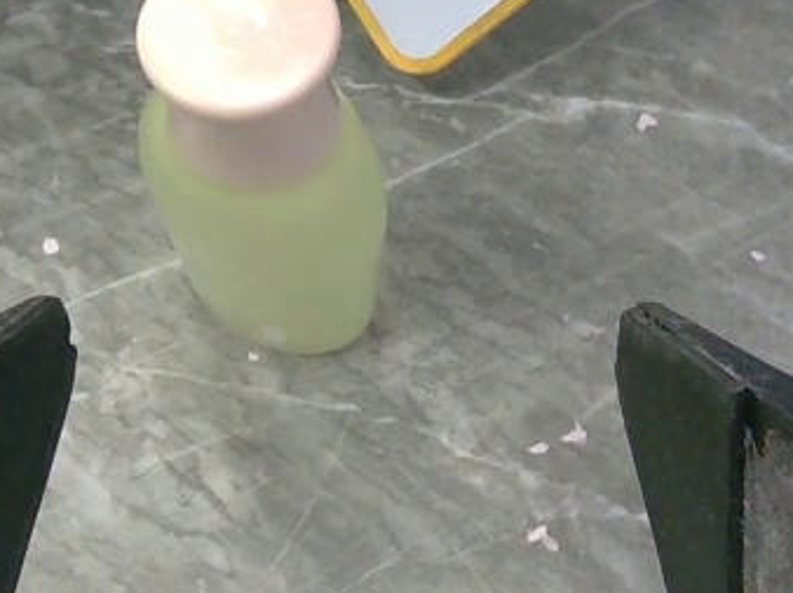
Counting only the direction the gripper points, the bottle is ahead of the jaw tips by 0.076 m.
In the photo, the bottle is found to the left of the gripper.
